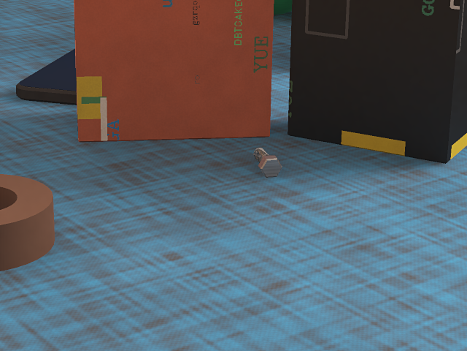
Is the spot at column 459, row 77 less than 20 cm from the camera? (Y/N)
N.
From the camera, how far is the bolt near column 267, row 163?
Looking through the camera, the bolt near column 267, row 163 is about 54.9 cm away.
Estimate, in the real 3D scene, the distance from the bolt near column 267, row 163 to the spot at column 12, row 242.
Between the bolt near column 267, row 163 and the spot at column 12, row 242, the distance is 14.7 cm.
